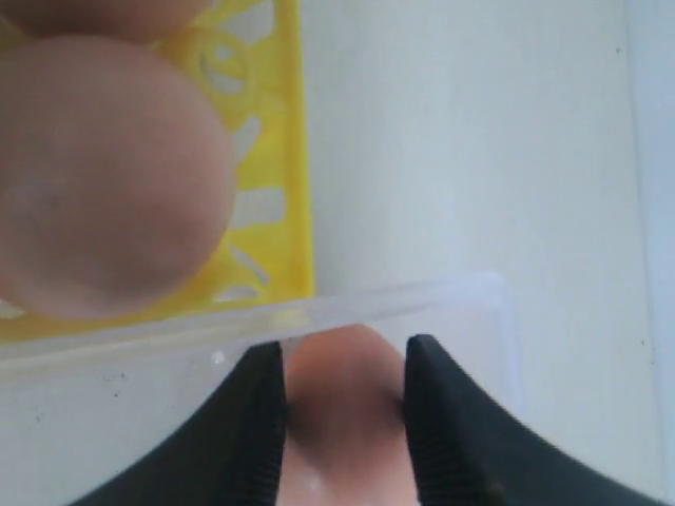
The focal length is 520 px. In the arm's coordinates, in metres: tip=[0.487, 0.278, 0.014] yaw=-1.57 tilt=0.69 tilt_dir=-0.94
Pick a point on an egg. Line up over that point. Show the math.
Egg: pixel (345, 452)
Going straight down, the gripper lands at: (342, 378)
Gap right in the image ≈ -0.010 m
Gap up in the image ≈ -0.010 m
Image right, in the arm's axes = (cos(yaw), sin(yaw)) = (cos(-1.57), sin(-1.57)) = (0.001, -1.000)
Image up, in the arm's axes = (-sin(yaw), cos(yaw)) = (1.000, 0.001)
Move = gap right · image right + gap up · image up = -0.010 · (0.001, -1.000) + (-0.010) · (1.000, 0.001) = (-0.010, 0.010) m
New position = tip + move = (0.487, 0.278) + (-0.010, 0.010) = (0.477, 0.288) m
Distance to move = √((-0.010)² + 0.010²) = 0.014 m
Lined up already (within 0.02 m)? 0.014 < 0.02, so yes
